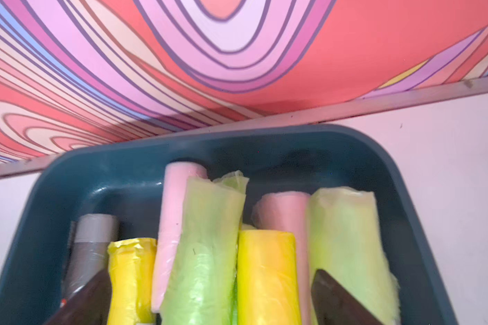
Relative to the dark teal storage box at <105, 179>, the pale green roll at <197, 304> in camera depth is closer.
To sit at the horizontal centre of the frame, the dark teal storage box at <105, 179> should move right.
the on-screen vertical direction for getting the yellow roll at <268, 310> to the dark teal storage box at <105, 179> is up
the depth move for the dark teal storage box at <105, 179> to reach the yellow roll at <268, 310>, relative to the camera, is closer
With the pale green roll at <197, 304> as the reference, the dark teal storage box at <105, 179> lies to the left in the picture.
In this shot, the vertical image direction of the dark teal storage box at <105, 179> with respect to the pale green roll at <197, 304> is up.
